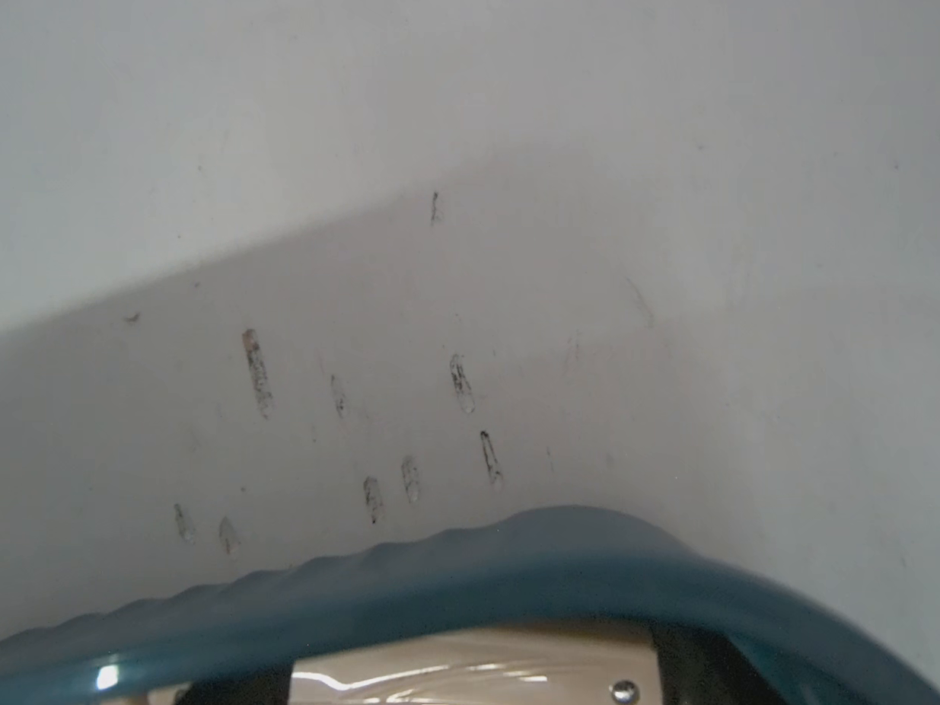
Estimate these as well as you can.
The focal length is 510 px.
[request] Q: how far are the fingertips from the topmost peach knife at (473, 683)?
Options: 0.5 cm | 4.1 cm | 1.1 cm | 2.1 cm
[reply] 2.1 cm
